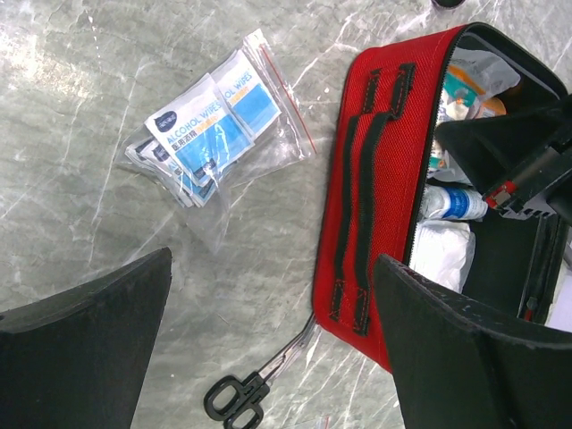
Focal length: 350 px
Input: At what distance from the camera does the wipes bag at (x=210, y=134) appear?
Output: 0.210 m
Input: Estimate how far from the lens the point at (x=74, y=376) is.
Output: 0.081 m
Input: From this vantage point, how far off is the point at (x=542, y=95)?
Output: 0.319 m
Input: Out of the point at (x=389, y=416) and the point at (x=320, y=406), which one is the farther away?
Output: The point at (x=389, y=416)
